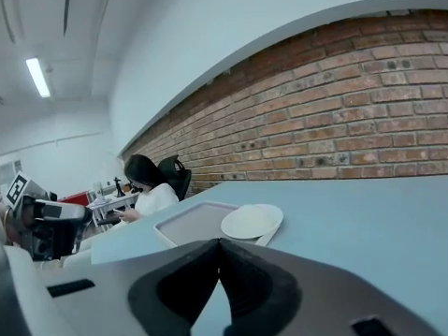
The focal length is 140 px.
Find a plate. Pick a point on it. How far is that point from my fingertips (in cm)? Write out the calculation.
Where the fingertips would meet: at (213, 235), depth: about 10.7 cm
Plate: at (250, 225), depth: about 33.7 cm
Ahead = object depth - fingertip depth = 33.7 - 10.7 = 23.0 cm
Right of the fingertips: about 7.8 cm
Down from the fingertips: about 8.7 cm
Distance = sqrt(ahead^2 + right^2 + down^2) = sqrt(23.0^2 + 7.8^2 + 8.7^2) = 25.8 cm
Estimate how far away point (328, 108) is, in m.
0.492
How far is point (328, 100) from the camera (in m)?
0.483
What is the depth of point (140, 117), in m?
1.457
